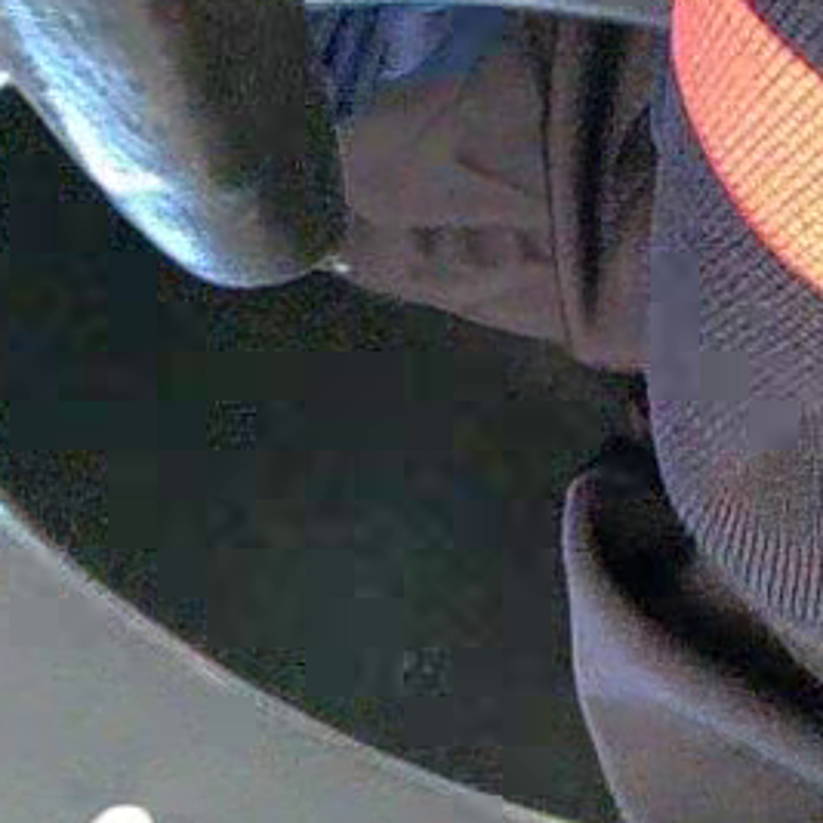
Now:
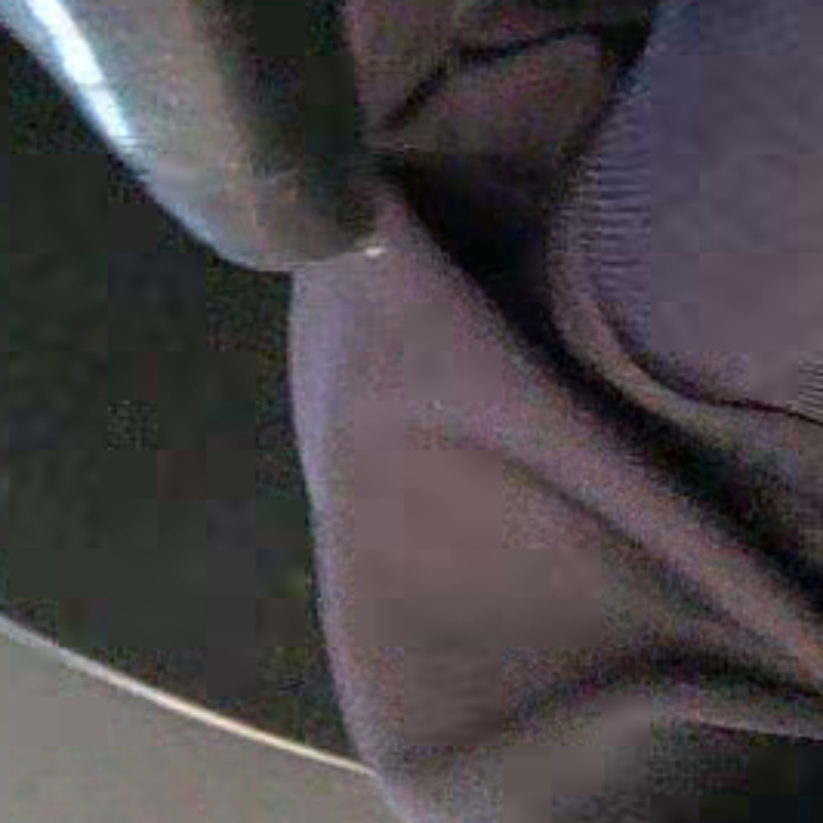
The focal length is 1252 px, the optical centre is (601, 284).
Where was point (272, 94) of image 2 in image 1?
on the gripper
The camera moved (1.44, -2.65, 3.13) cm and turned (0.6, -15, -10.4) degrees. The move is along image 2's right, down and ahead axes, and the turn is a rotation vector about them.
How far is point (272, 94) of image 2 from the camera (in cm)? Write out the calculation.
In image 1: it moves with the camera, so can't triangulate
Depth by eye ≈ 7.1 cm
